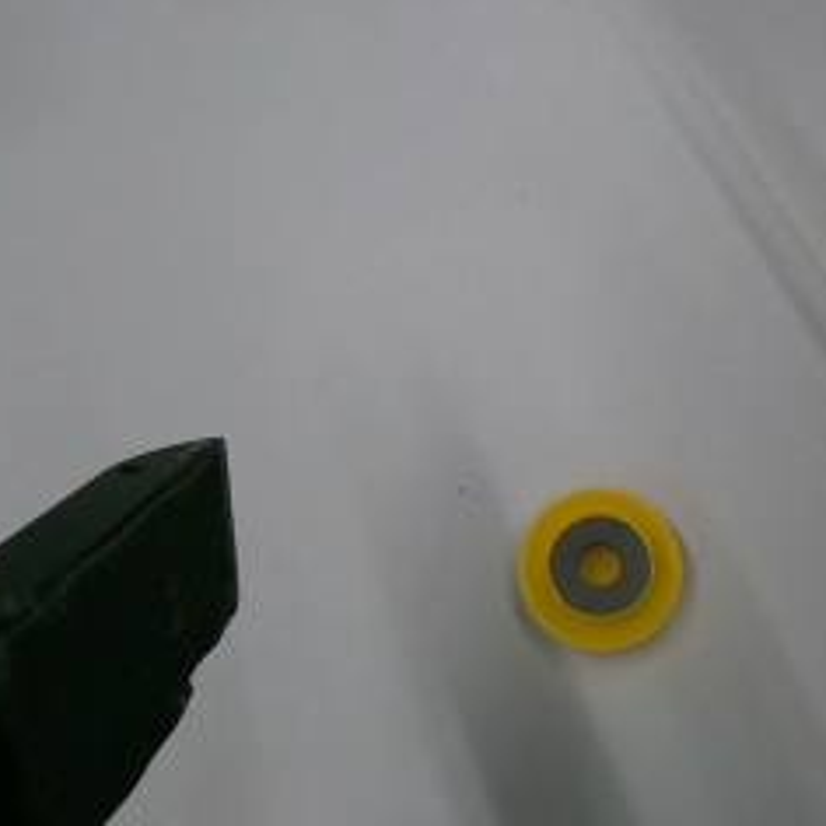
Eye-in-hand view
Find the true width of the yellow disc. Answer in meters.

0.029 m.

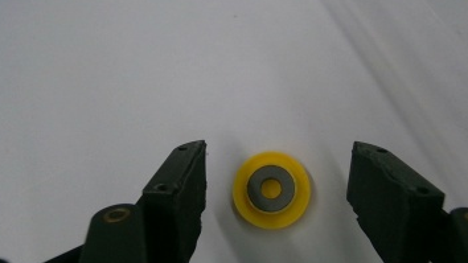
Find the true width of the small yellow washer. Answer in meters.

0.030 m.

